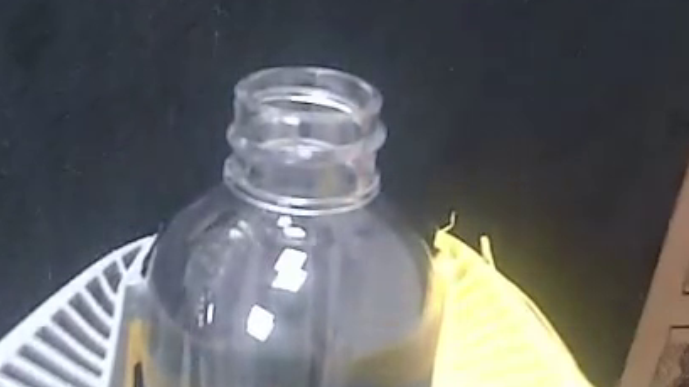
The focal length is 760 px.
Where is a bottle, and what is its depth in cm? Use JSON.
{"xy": [288, 281], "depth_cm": 10.7}
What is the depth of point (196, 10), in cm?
22.0
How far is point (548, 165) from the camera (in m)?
0.219
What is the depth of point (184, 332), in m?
0.108
